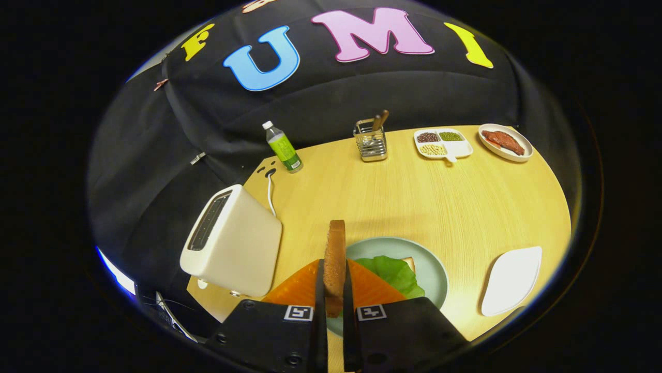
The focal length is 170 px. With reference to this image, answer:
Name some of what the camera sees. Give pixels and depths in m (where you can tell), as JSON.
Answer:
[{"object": "plate", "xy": [432, 270], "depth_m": 0.196}, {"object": "bread slice", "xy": [335, 259], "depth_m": 0.122}, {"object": "leafy greens", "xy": [394, 273]}]

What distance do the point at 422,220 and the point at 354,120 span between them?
0.491 metres

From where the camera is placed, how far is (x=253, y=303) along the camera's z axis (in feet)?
0.206

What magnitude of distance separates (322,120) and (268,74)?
0.324 m

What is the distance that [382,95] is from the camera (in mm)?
485

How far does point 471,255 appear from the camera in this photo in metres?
0.192

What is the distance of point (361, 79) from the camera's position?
17.68 inches

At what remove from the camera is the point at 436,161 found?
0.371 m

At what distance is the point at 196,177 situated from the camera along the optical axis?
667mm

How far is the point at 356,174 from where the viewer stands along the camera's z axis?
0.443 metres

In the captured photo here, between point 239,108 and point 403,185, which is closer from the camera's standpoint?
point 403,185

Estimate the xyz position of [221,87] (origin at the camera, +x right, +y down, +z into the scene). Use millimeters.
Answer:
(-523, -550, 481)

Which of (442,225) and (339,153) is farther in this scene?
(339,153)

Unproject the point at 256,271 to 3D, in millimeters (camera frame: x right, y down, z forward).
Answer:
(-137, 154, 239)

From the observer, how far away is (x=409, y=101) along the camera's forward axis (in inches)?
18.87

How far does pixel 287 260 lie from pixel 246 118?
0.702 m

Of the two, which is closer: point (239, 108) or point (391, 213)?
point (391, 213)

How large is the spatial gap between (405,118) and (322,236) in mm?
547
